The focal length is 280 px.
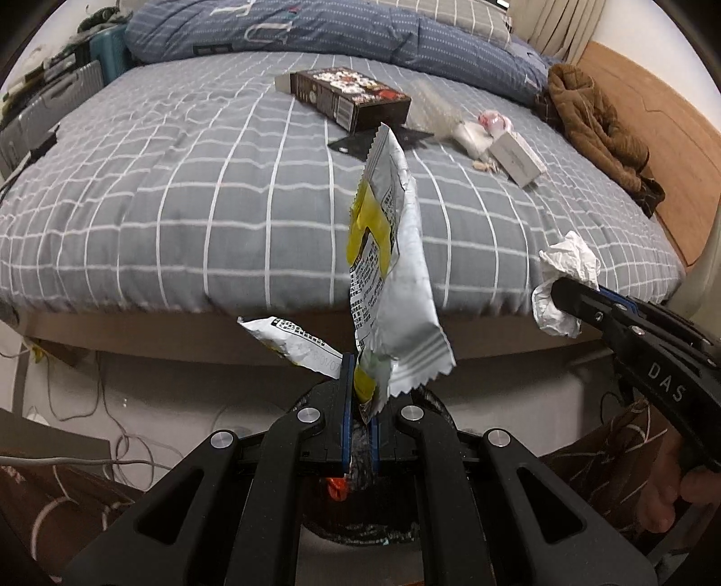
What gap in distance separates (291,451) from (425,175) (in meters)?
0.25

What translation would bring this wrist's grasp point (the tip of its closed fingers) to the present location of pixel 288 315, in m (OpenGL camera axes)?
(-0.054, 0.020, -0.083)

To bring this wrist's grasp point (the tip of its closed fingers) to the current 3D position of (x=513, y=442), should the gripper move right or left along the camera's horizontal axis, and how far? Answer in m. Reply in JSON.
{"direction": "right", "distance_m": 0.044}

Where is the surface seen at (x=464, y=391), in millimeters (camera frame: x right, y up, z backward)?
(289, -255, -680)

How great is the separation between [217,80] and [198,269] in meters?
0.51

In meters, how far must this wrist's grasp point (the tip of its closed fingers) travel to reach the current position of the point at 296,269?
0.09

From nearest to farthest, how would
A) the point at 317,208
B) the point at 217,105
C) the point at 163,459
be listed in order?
the point at 317,208
the point at 217,105
the point at 163,459

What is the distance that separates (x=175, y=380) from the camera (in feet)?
1.79

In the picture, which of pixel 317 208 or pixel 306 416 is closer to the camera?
pixel 306 416

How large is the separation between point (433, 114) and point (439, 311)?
25.3 centimetres

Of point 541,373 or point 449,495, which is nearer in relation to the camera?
point 449,495

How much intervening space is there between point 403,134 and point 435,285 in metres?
0.19

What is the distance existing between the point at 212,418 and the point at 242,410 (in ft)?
0.25

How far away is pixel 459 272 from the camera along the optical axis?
0.714 feet

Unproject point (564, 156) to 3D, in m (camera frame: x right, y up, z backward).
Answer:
(0.528, 0.357, -0.491)

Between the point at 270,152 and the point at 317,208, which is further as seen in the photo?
the point at 270,152

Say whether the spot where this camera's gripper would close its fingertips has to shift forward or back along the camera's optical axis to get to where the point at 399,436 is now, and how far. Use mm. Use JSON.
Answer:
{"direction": "back", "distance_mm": 57}

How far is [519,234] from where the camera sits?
0.24 m

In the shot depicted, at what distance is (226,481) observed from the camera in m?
0.05

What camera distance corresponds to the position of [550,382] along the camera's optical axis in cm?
73.1

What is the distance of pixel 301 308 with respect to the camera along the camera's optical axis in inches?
8.24

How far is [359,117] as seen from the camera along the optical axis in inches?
10.51

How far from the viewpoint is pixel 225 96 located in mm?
329

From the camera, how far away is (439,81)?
2.115ft

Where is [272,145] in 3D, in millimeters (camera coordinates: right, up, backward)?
(-89, 157, -248)

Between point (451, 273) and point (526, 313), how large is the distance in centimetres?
12.1

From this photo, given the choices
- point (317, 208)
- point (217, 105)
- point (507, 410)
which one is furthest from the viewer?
point (507, 410)
